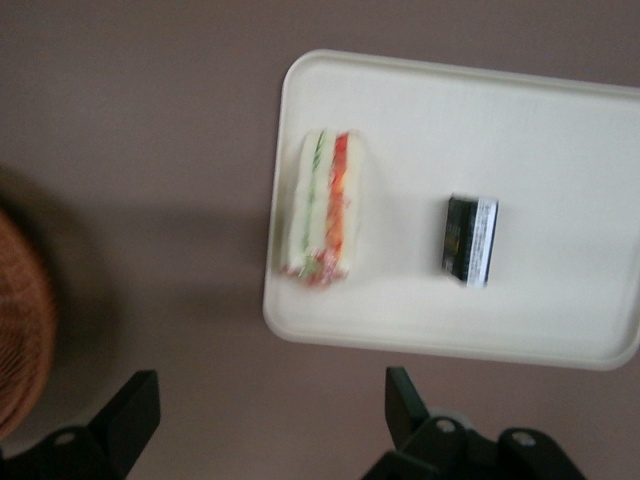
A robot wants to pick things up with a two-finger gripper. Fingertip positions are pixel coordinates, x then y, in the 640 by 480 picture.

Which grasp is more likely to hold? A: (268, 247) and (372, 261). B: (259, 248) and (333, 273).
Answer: A

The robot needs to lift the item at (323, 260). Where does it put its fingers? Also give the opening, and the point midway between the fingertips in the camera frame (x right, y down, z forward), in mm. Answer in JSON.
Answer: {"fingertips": [[276, 246], [370, 236]], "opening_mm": 76, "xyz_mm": [1, -3, 313]}

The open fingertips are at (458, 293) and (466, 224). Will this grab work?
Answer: No

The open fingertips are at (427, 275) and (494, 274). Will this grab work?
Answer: Yes

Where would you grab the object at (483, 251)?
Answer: [[425, 230], [504, 252]]

